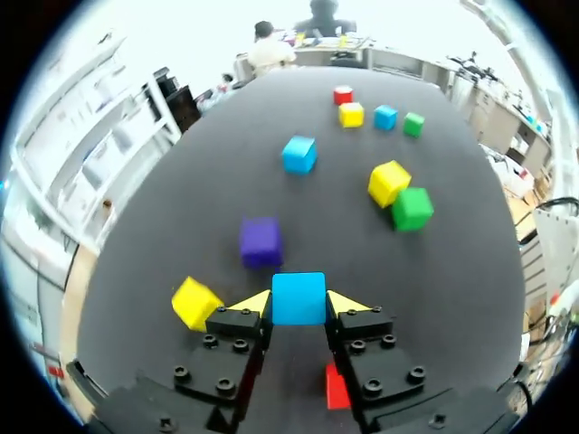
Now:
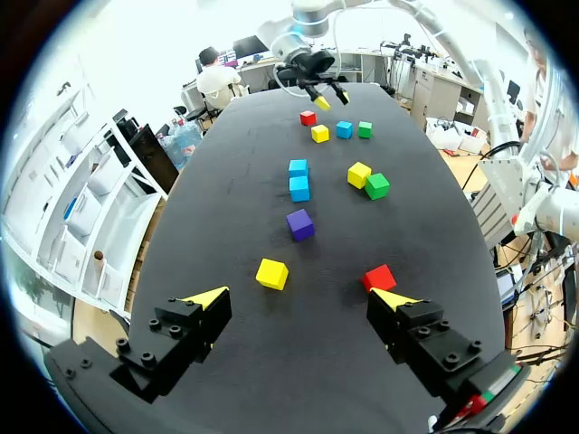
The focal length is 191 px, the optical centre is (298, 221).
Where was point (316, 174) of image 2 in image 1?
[327, 169]
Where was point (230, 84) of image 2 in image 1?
[282, 61]
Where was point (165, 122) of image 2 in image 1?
[210, 87]
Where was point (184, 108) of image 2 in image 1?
[231, 77]
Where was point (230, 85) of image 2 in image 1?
[282, 62]
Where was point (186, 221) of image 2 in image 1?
[158, 191]
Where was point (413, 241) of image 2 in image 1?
[438, 319]
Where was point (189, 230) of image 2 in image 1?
[155, 203]
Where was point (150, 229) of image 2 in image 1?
hidden
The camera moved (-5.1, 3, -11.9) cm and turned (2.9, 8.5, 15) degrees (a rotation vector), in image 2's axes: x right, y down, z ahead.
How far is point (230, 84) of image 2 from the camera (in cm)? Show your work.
Match in image 1: (282, 61)
Lens distortion: too large to triangulate
Depth ≈ 156.9 cm
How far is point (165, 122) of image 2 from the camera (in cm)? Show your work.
Match in image 1: (210, 87)
Lens distortion: too large to triangulate
Depth ≈ 177.9 cm
